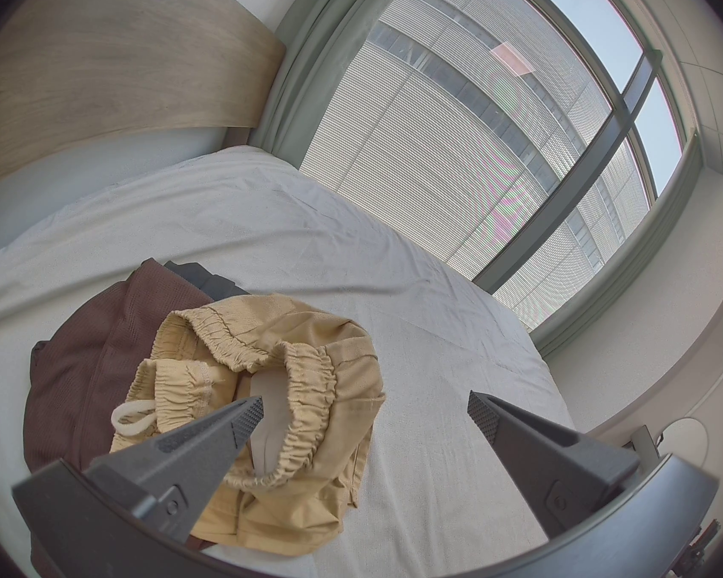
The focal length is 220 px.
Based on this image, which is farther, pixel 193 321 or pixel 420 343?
pixel 420 343

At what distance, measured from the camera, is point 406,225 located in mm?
1221

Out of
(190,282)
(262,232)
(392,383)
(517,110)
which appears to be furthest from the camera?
(517,110)

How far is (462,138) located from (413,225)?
21.39 inches

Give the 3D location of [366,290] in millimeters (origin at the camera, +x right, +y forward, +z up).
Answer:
(13, 529, -2)

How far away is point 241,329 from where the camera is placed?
0.183 m

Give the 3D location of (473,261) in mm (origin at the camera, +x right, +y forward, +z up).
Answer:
(740, 1363, 179)

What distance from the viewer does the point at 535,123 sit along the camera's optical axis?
83.5cm

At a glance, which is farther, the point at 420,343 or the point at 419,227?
the point at 419,227

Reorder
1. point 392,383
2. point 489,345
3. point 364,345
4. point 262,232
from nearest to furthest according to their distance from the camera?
point 364,345, point 392,383, point 262,232, point 489,345

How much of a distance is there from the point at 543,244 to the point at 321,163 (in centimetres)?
141.9

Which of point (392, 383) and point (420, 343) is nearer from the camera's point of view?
point (392, 383)

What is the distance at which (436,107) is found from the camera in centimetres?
85.7

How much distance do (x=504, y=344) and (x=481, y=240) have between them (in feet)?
2.364

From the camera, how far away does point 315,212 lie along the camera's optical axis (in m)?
0.692

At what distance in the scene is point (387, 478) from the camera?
239 mm

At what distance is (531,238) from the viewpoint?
45.14 inches

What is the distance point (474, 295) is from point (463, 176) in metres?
0.641

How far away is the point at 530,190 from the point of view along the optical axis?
1065mm

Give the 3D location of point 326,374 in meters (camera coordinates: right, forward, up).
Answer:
(-0.020, 0.124, -0.050)

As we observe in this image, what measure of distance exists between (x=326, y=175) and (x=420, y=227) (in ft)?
1.958

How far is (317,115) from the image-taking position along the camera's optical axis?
794 mm

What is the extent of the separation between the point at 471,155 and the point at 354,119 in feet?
2.082
